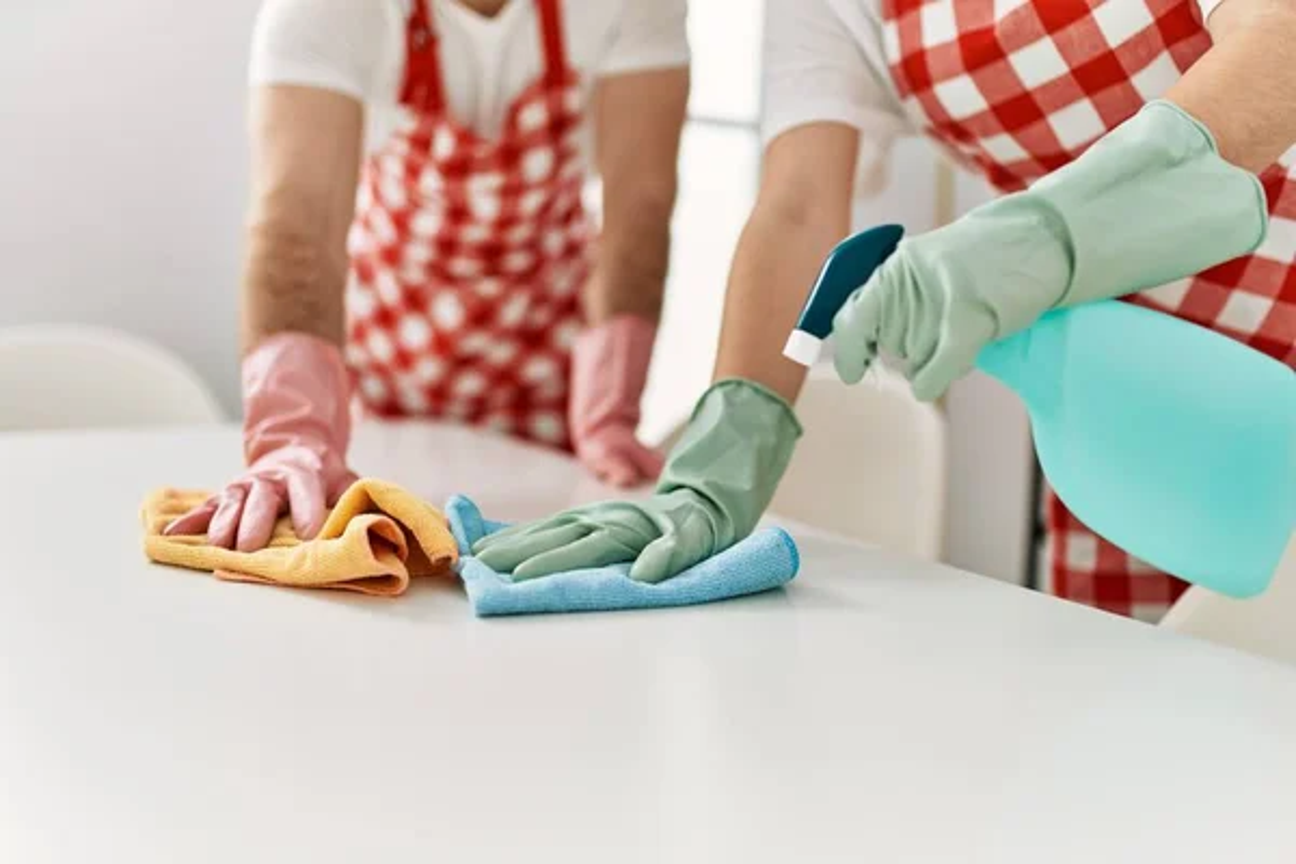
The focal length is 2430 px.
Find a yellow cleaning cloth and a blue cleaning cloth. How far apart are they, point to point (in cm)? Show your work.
Yellow cleaning cloth: at (329, 560), depth ≈ 147.4 cm
Blue cleaning cloth: at (614, 582), depth ≈ 145.5 cm
Difference in the image plane ≈ 17.4 cm
Depth difference = 147.4 - 145.5 = 1.9 cm
Straight-line distance = √(difference in the image plane² + depth difference²) = √(17.4² + 1.9²) = 17.5 cm
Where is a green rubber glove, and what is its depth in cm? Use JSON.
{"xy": [1053, 251], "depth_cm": 134.3}
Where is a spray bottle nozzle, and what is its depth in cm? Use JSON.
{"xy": [839, 288], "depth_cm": 143.8}
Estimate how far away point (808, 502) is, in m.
2.166
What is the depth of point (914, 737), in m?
1.229
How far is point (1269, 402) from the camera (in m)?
1.312
